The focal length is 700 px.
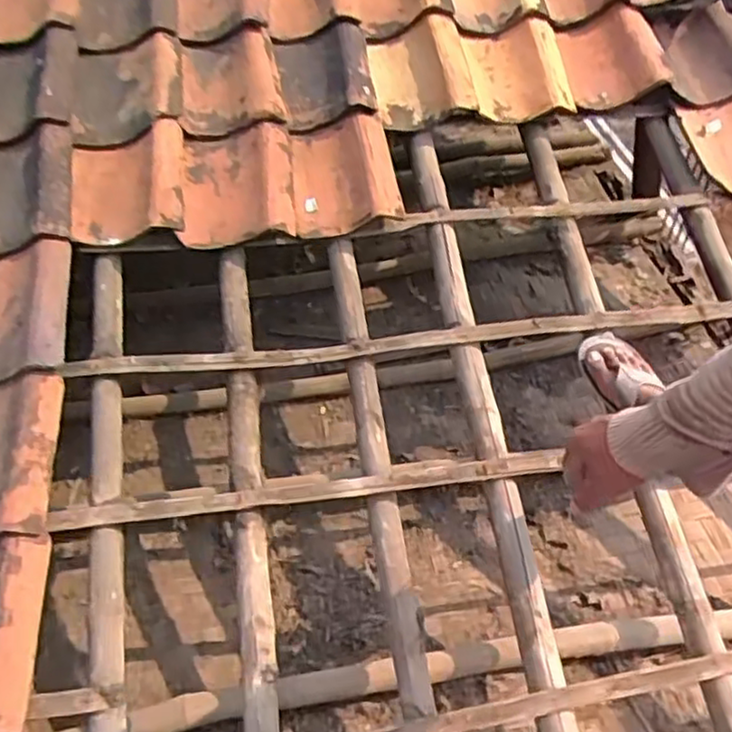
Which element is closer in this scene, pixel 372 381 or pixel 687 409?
pixel 687 409

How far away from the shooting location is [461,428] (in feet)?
5.707

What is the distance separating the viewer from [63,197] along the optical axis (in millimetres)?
1207

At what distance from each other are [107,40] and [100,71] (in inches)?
2.35

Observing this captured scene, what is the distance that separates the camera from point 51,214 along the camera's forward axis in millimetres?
1194

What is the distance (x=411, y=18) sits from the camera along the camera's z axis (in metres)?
1.480

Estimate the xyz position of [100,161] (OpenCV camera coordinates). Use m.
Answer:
(-0.478, -0.369, 1.259)

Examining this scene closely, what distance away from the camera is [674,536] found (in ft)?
3.487

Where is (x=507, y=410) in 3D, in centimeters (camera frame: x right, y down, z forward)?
(35.5, 11.2, 174.9)

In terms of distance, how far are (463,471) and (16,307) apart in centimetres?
77.8

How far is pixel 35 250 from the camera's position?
1.189m

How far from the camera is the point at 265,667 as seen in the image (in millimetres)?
995

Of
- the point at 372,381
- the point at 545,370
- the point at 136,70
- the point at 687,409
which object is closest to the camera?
the point at 687,409

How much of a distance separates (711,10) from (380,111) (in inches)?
30.60

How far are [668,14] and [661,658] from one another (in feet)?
4.290

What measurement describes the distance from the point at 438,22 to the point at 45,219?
2.890 feet

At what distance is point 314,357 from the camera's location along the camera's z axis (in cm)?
119.4

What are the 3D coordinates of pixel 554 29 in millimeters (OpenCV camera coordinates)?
(399, -713, 1477)

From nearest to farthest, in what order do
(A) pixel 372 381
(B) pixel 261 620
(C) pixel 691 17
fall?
1. (B) pixel 261 620
2. (A) pixel 372 381
3. (C) pixel 691 17

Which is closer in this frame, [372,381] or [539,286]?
[372,381]

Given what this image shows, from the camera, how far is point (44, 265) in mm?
1170

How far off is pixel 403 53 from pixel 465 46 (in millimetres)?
148
